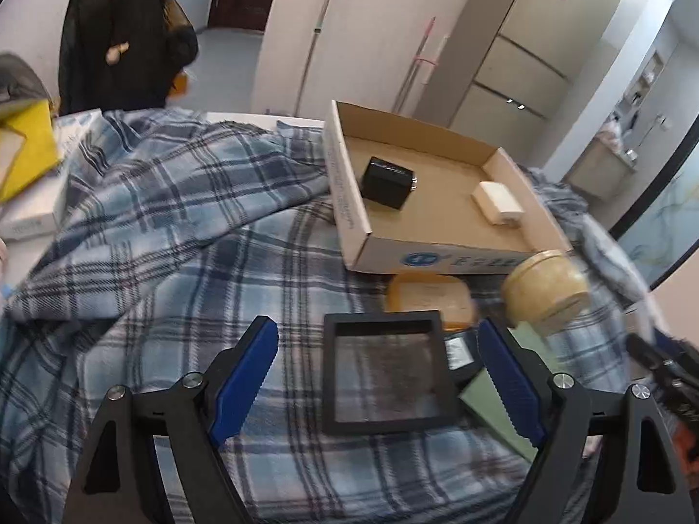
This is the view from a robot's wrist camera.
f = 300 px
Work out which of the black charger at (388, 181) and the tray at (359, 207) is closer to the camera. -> the tray
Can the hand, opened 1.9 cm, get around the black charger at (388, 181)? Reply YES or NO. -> NO
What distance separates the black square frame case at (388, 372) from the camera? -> 17 cm
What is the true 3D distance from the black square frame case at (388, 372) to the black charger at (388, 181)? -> 15 cm
